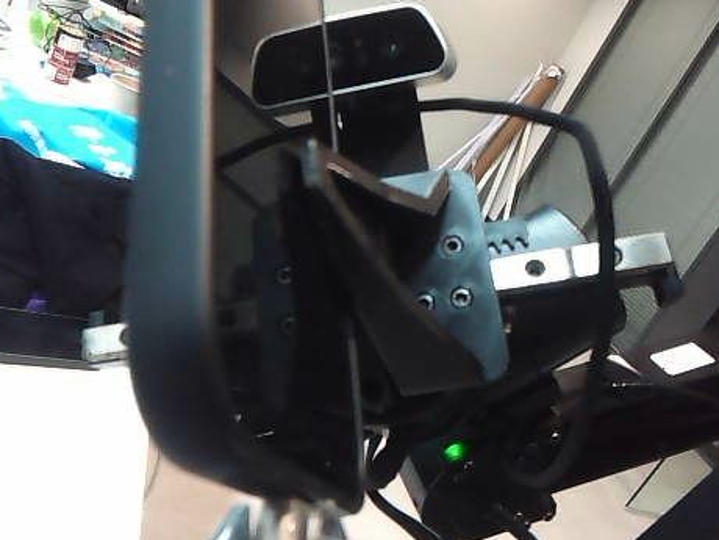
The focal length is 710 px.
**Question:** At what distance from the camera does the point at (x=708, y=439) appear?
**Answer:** In camera coordinates, the point at (x=708, y=439) has a depth of 34 cm.

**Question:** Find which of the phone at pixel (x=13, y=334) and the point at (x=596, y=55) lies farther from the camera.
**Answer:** When the phone at pixel (x=13, y=334) and the point at (x=596, y=55) are compared by camera distance, the farther is the point at (x=596, y=55).

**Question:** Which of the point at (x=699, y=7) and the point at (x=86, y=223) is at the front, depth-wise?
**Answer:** Of the point at (x=86, y=223) and the point at (x=699, y=7), the one nearer the lens is the point at (x=86, y=223).

